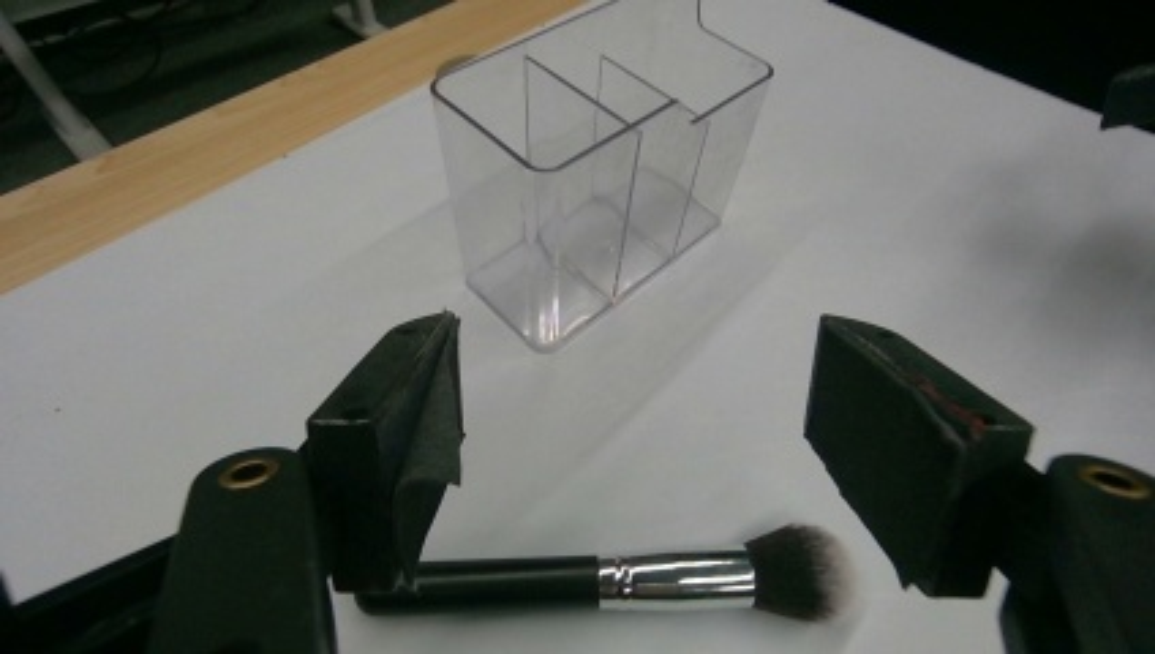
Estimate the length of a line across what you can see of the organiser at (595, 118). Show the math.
True size ≈ 14.0 cm
Opposite edges: (460, 242), (724, 39)
Apparent size = √((724 - 460)² + (242 - 39)²) = 333 px
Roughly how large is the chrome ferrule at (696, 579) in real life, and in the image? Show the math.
True size ≈ 5.0 cm
Opposite edges: (600, 582), (752, 578)
Apparent size = √((752 - 600)² + (582 - 578)²) = 152 px
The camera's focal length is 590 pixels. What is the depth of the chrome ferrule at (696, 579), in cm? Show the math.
Distance from the camera = focal length · true size / apparent size = 590 · 5.0 / 152 = 19.4 cm
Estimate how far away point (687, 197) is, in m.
0.254
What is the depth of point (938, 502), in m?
0.070
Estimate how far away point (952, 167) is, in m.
0.347
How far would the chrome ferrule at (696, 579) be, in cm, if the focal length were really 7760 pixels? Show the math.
Distance from the camera = focal length · true size / apparent size = 7760 · 5.0 / 152 = 255.3 cm
